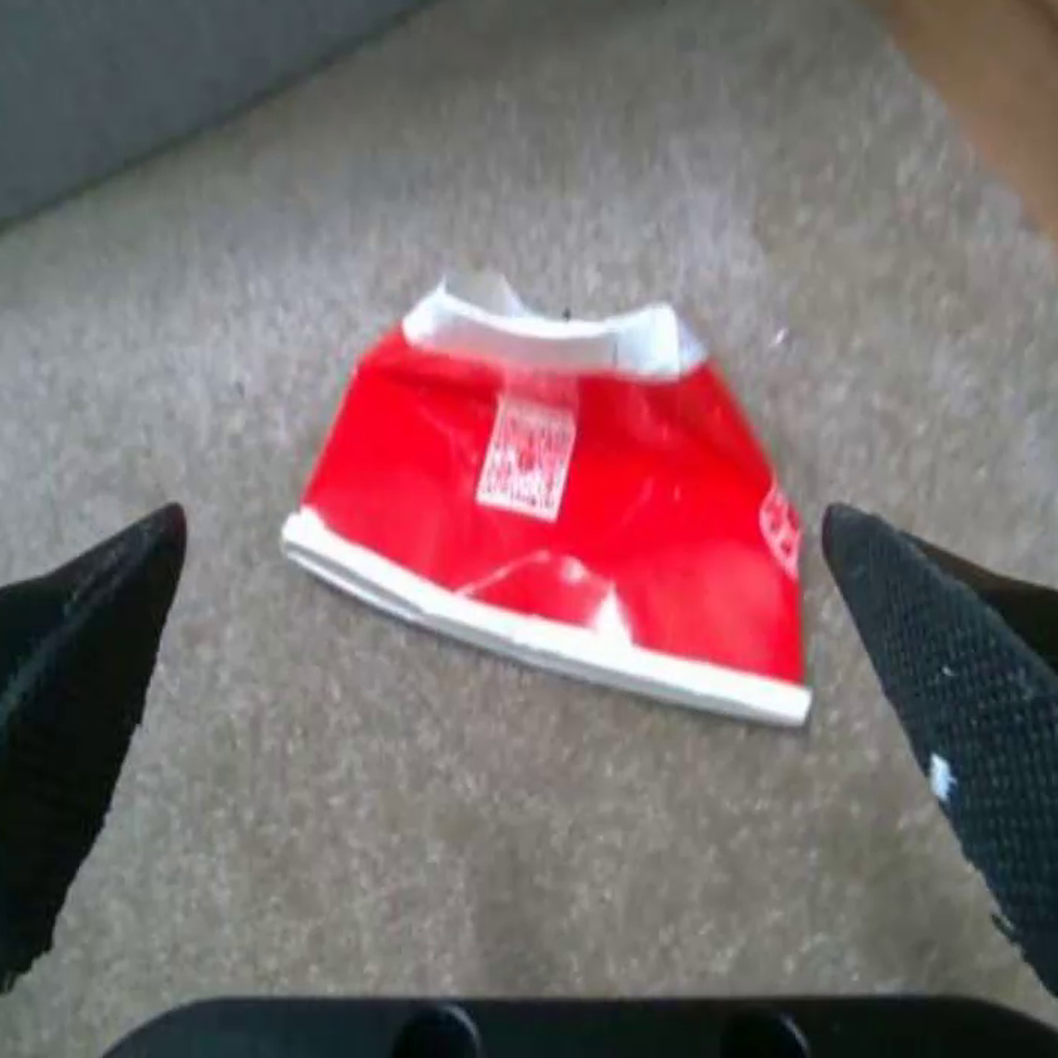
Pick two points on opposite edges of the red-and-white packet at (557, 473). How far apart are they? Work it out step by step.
True span ≈ 15.1 cm
Opposite edges: (338, 412), (799, 540)
Apparent span = √((799 - 338)² + (540 - 412)²) = 478 px
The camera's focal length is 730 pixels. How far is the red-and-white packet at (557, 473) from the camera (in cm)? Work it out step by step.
Depth = focal length × true span / apparent span = 730 × 15.1 / 478 = 23.1 cm
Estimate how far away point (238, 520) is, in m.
0.276
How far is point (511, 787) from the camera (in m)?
0.223
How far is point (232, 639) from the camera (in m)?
0.258
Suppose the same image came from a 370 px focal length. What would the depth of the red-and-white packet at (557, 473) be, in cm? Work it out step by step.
Depth = focal length × true span / apparent span = 370 × 15.1 / 478 = 11.7 cm
